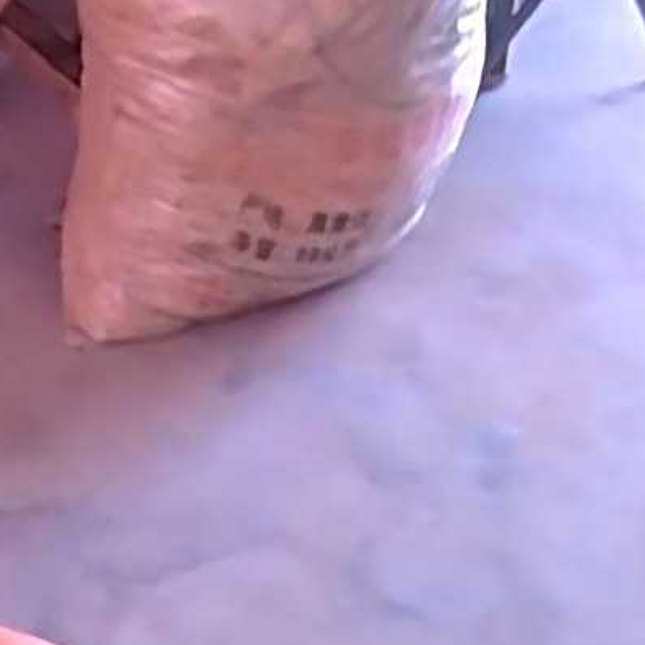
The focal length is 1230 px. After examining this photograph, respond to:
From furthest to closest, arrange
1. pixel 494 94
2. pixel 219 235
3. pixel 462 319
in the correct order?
pixel 494 94 > pixel 462 319 > pixel 219 235

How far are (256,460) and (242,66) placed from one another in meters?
0.343

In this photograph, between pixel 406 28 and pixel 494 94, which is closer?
pixel 406 28

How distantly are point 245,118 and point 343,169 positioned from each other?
101 millimetres

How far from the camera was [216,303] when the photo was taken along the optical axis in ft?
3.902

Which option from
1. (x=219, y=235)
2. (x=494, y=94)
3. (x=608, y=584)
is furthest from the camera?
(x=494, y=94)

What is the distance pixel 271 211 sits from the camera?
1.140 meters

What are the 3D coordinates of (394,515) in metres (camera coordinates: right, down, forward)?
(0.062, 0.168, 1.072)

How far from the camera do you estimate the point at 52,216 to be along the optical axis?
139.2 cm

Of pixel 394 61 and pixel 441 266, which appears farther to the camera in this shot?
pixel 441 266

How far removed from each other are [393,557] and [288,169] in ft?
1.183

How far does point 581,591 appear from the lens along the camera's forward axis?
1039mm

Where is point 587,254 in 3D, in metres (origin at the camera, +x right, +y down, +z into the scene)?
(0.293, -0.073, 1.425)

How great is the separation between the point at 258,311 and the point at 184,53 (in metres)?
0.295

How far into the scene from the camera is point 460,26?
3.876 ft

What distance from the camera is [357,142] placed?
1.133 meters

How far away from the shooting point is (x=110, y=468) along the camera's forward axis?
3.583 feet

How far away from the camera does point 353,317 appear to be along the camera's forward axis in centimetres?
131.1

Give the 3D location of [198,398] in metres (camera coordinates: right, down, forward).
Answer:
(-0.117, 0.071, 1.154)

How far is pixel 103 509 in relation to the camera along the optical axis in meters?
1.058

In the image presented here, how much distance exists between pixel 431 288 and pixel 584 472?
305mm

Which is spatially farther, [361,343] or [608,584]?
[361,343]

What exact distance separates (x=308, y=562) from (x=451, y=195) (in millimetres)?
619
